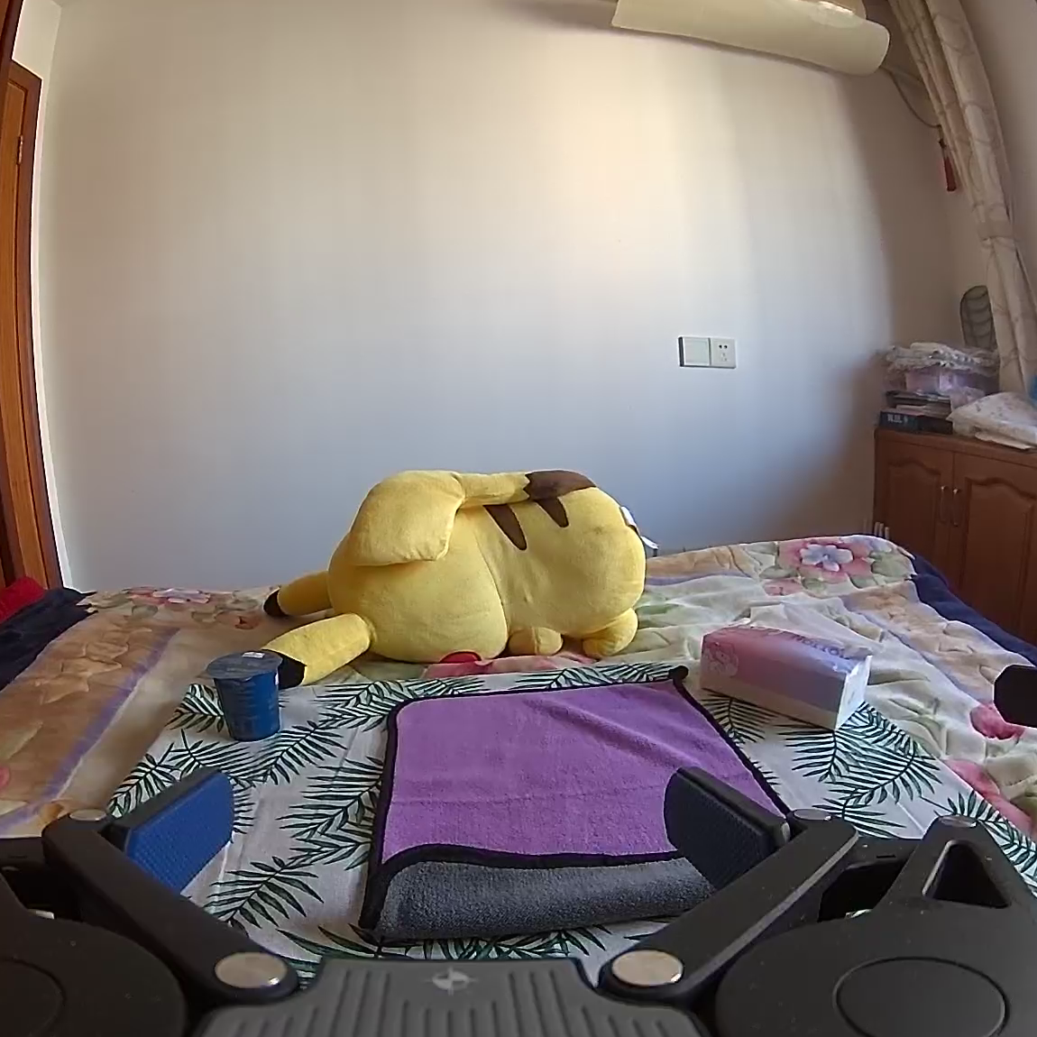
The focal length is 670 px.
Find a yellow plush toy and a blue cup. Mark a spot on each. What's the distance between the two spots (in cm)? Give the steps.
Yellow plush toy: at (484, 571), depth: about 76.1 cm
Blue cup: at (247, 694), depth: about 55.0 cm
Gap across the image: about 24.1 cm
Depth gap = 76.1 - 55.0 = 21.1 cm
Straight-line distance = sqrt(gap across the image^2 + depth gap^2) = sqrt(24.1^2 + 21.1^2) = 32.0 cm
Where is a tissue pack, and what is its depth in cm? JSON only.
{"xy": [786, 674], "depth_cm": 54.2}
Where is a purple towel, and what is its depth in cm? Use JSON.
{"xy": [538, 769], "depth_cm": 49.4}
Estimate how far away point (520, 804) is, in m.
0.451
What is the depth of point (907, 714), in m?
0.553
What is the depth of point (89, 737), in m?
0.572
